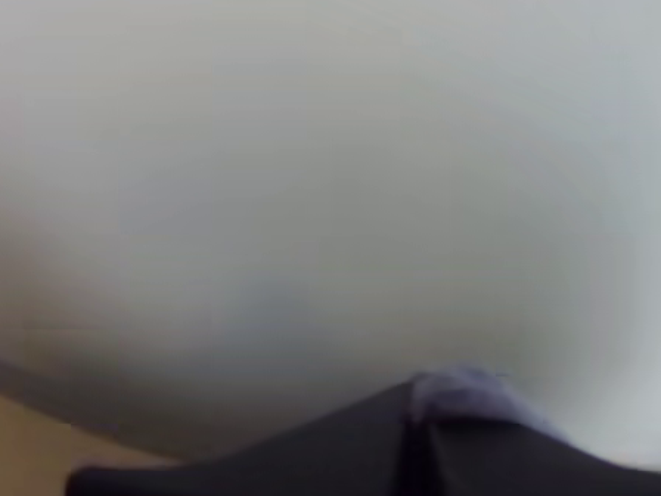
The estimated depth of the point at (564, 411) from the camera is 41 centimetres.
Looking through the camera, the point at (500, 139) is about 33 centimetres away.
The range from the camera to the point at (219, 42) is 33 centimetres.
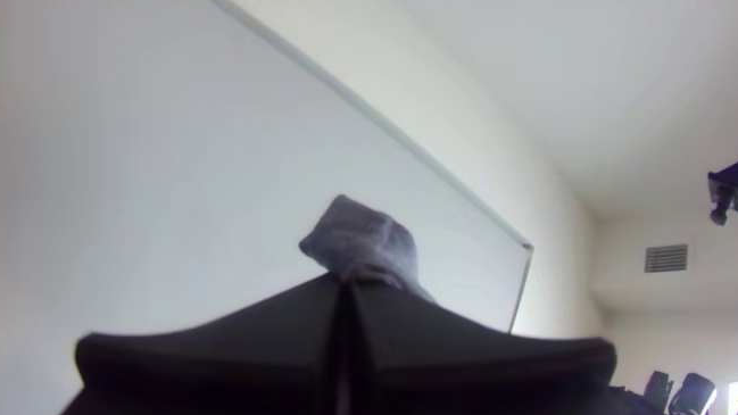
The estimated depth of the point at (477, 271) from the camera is 122 centimetres.
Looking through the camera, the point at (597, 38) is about 96 centimetres away.
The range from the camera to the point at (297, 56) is 92 centimetres.
